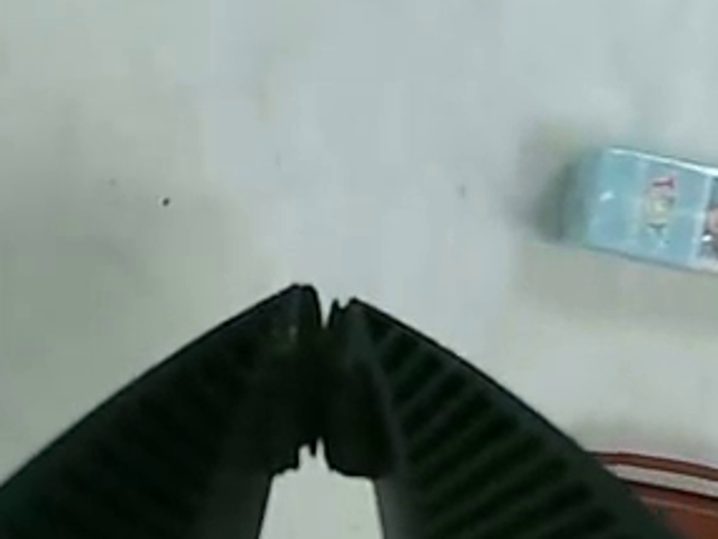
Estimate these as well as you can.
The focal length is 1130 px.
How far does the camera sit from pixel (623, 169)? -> 0.169 metres.
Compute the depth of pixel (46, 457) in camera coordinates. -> 0.101 metres.
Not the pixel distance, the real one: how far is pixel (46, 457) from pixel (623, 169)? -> 0.101 metres.
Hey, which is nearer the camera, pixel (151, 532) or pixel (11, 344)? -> Pixel (151, 532).
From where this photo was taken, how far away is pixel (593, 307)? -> 0.182 metres.
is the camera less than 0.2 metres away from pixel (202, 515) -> Yes.
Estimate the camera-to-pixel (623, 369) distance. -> 0.182 metres.
